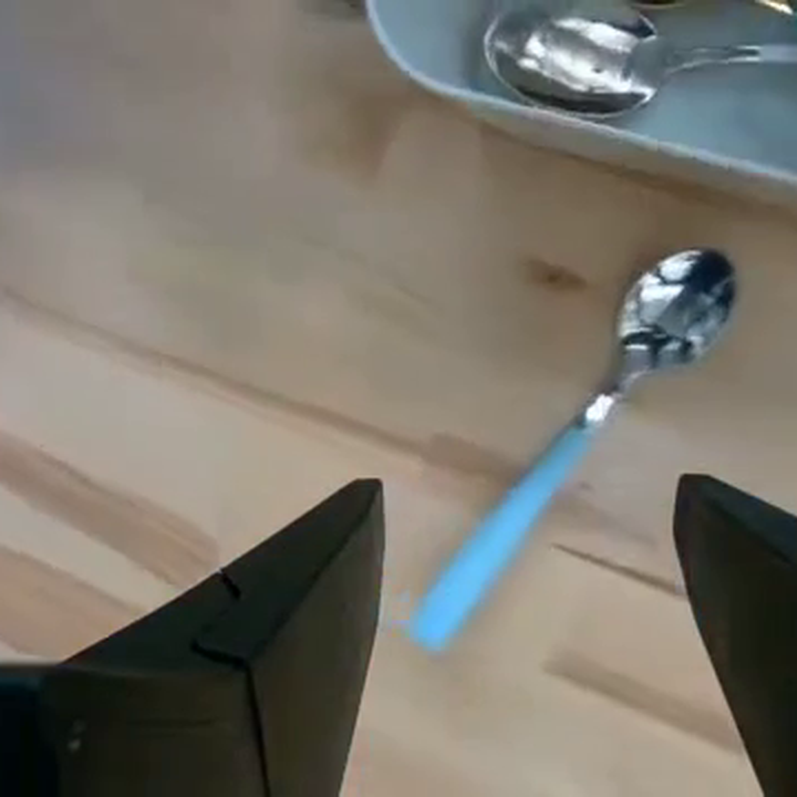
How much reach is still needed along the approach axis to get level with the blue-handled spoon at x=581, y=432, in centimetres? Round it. 12 centimetres
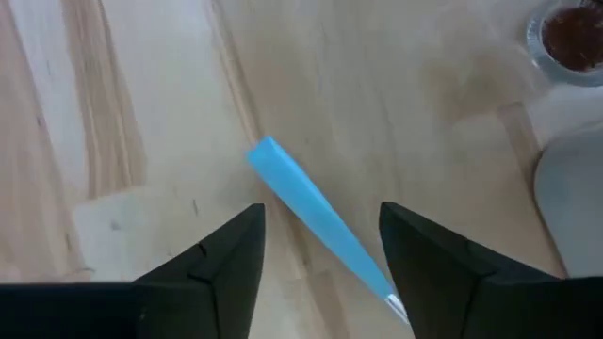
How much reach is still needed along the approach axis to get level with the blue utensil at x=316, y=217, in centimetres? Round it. 3 centimetres
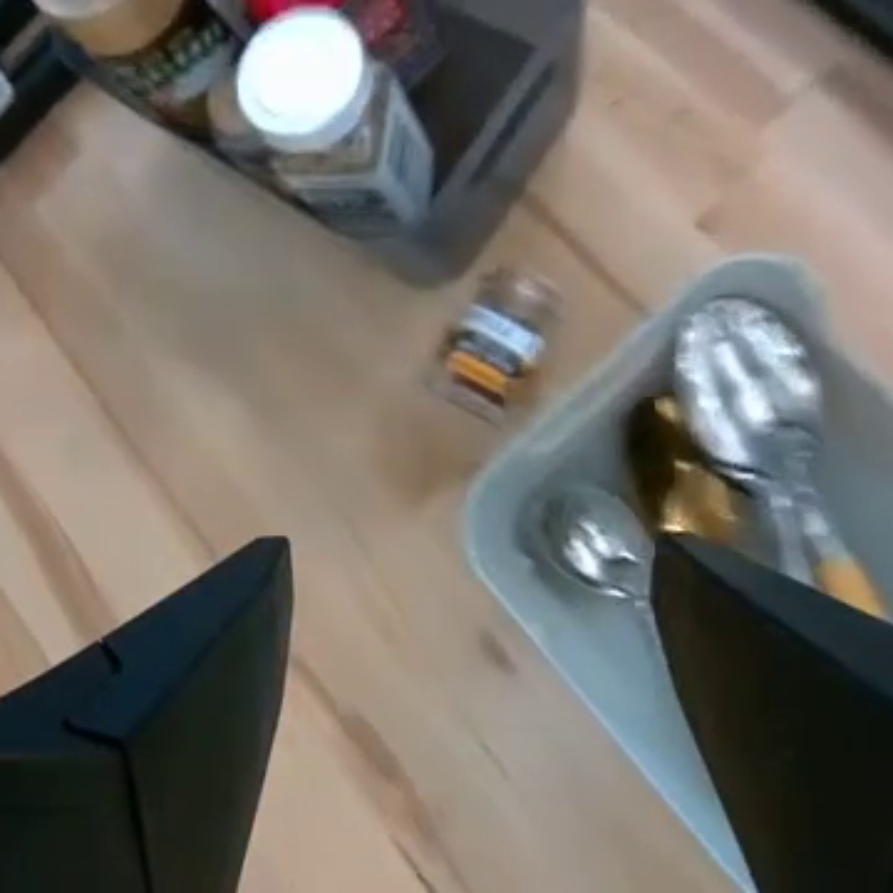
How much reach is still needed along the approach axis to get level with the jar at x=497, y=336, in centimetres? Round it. 21 centimetres
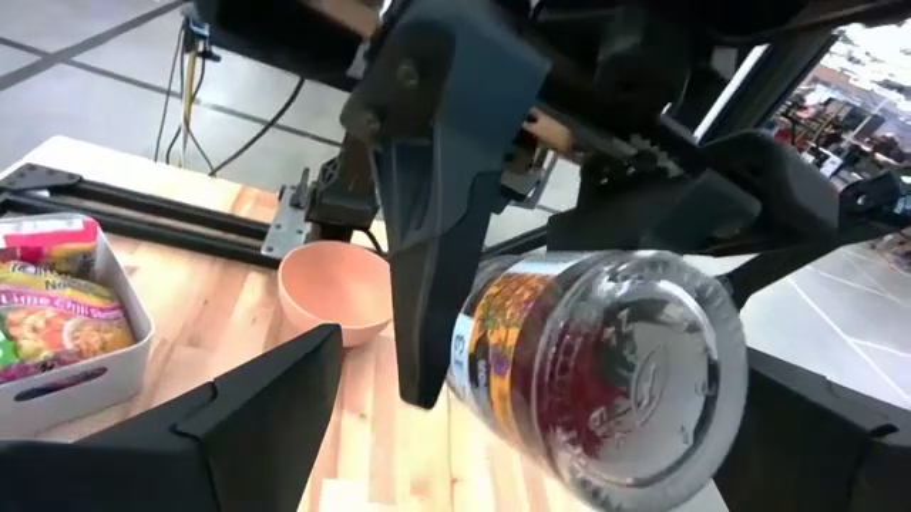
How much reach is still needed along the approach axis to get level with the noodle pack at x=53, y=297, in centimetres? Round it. 24 centimetres
